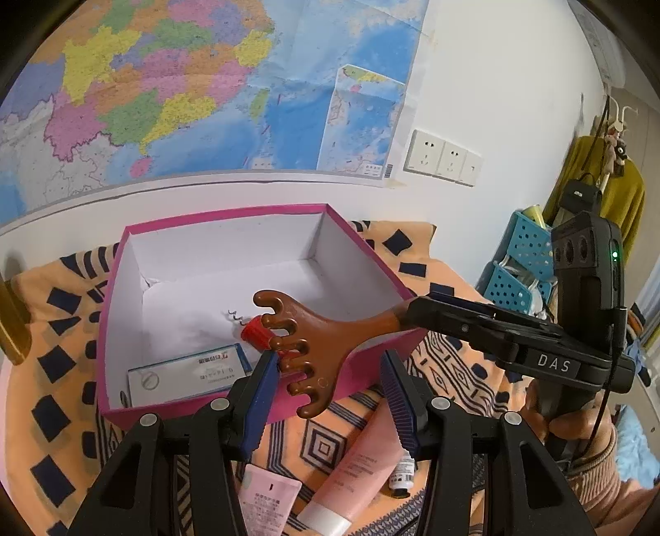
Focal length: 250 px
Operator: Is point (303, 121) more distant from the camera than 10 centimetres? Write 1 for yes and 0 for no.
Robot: 1
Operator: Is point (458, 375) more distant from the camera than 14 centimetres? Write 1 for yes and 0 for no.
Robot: 1
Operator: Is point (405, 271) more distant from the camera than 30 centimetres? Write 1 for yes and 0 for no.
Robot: 1
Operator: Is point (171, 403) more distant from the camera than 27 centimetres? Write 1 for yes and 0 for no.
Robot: 0
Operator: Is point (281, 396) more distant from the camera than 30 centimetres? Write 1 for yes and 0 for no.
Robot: 0
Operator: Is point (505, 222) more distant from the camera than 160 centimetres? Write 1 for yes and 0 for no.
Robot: 0
